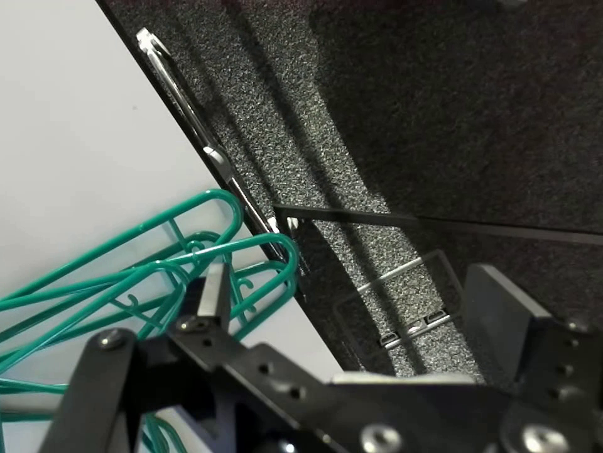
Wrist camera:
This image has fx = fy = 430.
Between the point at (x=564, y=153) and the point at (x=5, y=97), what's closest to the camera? The point at (x=5, y=97)
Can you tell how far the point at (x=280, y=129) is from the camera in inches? 43.5 in
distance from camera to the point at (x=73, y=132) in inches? 14.1 in
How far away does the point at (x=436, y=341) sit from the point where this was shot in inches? 50.9 in
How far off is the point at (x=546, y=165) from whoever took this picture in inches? 45.8 in
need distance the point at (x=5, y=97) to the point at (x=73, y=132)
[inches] 2.5 in
